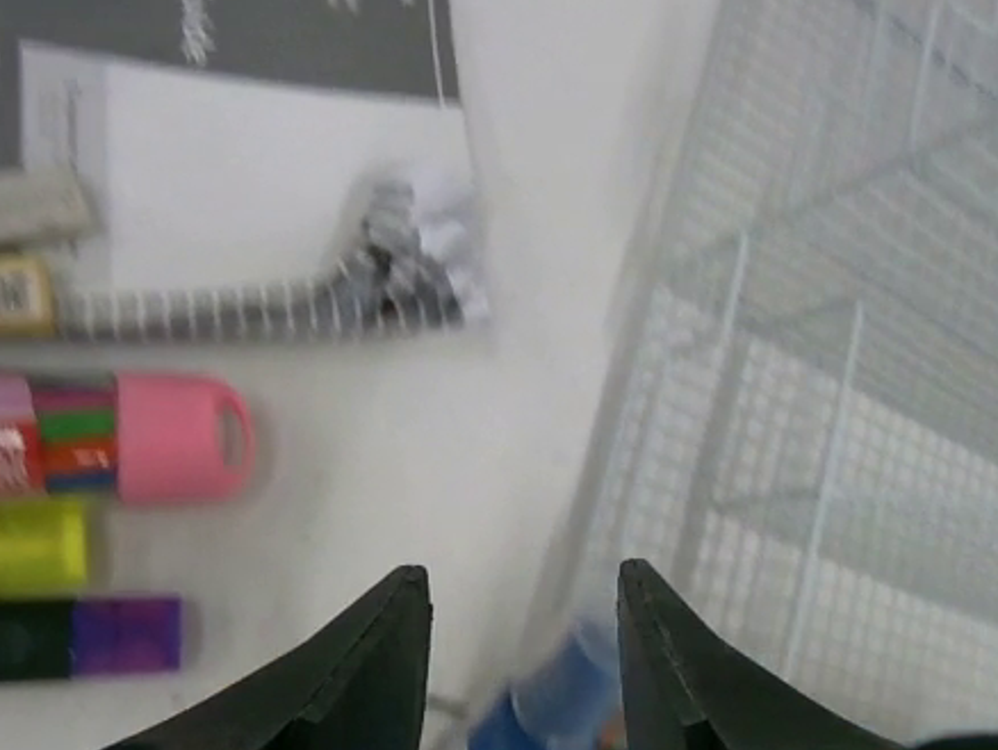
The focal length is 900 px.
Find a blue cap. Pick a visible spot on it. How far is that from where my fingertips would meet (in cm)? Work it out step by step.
Where the fingertips would meet: pixel (524, 588), depth: about 14.9 cm
Blue cap: pixel (534, 744), depth: about 17.2 cm
Forward = object depth - fingertip depth = 17.2 - 14.9 = 2.3 cm
Right of the fingertips: about 0.1 cm
Down from the fingertips: about 3.3 cm
Straight-line distance = sqrt(forward^2 + right^2 + down^2) = sqrt(2.3^2 + 0.1^2 + 3.3^2) = 4.0 cm
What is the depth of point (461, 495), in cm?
35.7
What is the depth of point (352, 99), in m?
0.336
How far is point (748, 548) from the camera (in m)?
0.418
